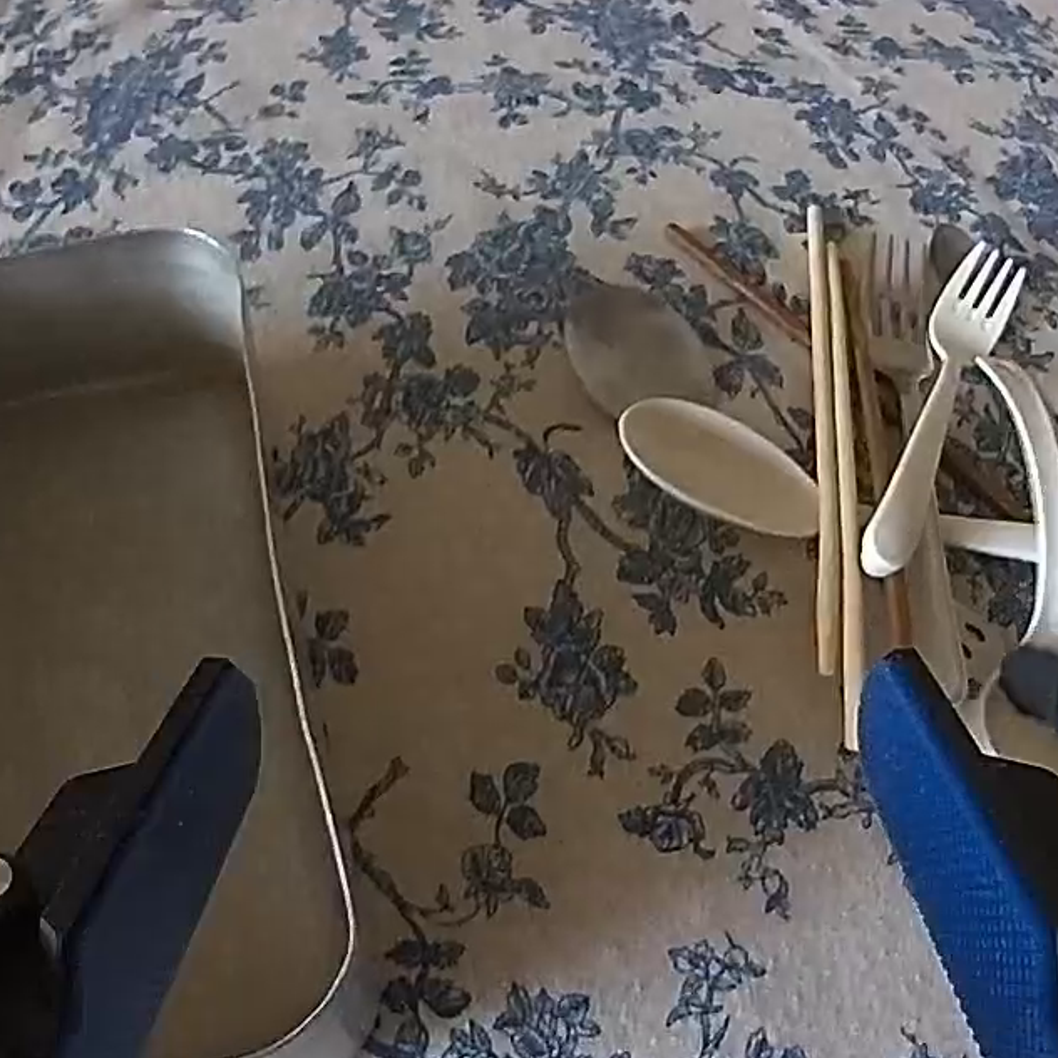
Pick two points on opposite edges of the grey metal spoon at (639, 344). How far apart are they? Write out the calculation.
Real size ≈ 4.1 cm
Endpoints: (568, 355), (699, 336)
Size in the image = √((699 − 568)² + (355 − 336)²) = 132 px
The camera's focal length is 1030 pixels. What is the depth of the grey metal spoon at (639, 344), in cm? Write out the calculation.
Distance = focal length × real size / size in the image = 1030 × 4.1 / 132 = 32.0 cm
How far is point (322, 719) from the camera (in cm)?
23.0
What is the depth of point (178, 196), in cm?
36.0
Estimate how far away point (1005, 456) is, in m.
0.30
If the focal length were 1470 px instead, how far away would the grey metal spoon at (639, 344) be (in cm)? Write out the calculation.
Distance = focal length × real size / size in the image = 1470 × 4.1 / 132 = 45.7 cm
